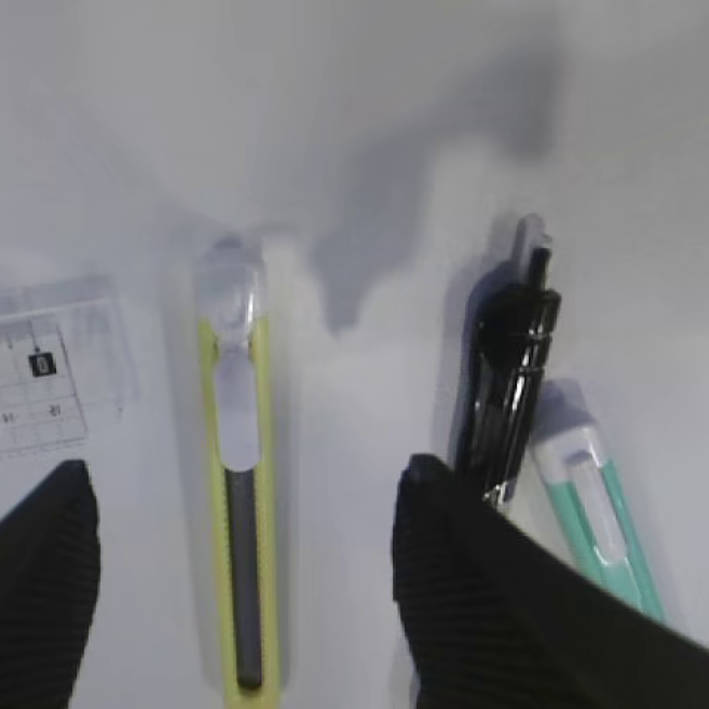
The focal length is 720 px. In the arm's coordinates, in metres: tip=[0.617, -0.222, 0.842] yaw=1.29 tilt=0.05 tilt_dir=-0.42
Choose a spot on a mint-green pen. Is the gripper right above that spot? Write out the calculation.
Mint-green pen: at (578, 471)
Going straight down, the gripper lands at: (239, 376)
Gap right in the image ≈ 0.074 m
Gap up in the image ≈ -0.022 m
Image right, in the arm's axes = (cos(yaw), sin(yaw)) = (cos(1.29), sin(1.29)) = (0.277, 0.961)
Image up, in the arm's axes = (-sin(yaw), cos(yaw)) = (-0.961, 0.277)
Move = gap right × image right + gap up × image up = 0.074 × (0.277, 0.961) + (-0.022) × (-0.961, 0.277) = (0.042, 0.065) m
New position = tip + move = (0.617, -0.222) + (0.042, 0.065) = (0.659, -0.157) m
Distance to move = √(0.042² + 0.065²) = 0.077 m
Lined up (within 0.02 m)? 0.077 ≥ 0.02, so no
